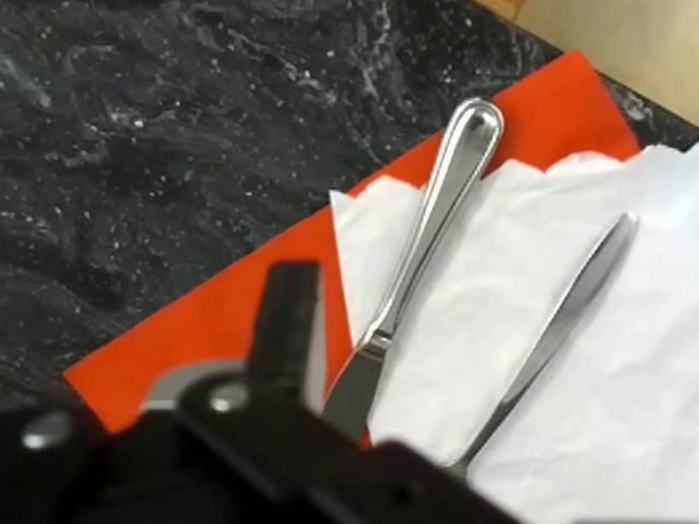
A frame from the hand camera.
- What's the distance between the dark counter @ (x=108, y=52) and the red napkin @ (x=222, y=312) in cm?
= 11.5
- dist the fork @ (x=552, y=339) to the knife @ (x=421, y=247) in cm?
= 6.7
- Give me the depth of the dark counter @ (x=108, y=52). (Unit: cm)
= 40.7
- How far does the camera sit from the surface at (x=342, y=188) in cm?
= 41.8
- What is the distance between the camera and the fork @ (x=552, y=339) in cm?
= 42.9
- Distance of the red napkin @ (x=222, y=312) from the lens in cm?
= 43.6
